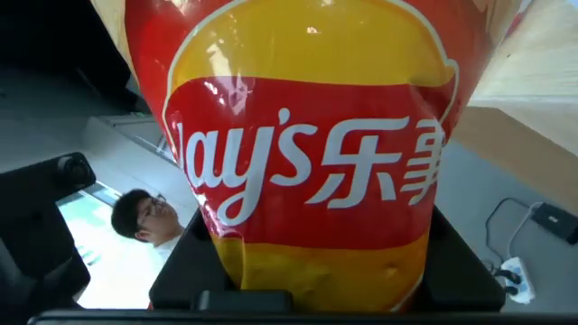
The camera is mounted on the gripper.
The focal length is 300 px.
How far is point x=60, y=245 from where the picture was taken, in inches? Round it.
8 in
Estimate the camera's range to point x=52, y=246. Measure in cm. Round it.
20 cm
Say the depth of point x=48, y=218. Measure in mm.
208 mm
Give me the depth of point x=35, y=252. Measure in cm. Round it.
19 cm
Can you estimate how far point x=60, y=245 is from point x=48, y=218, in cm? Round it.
2 cm
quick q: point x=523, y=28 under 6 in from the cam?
no
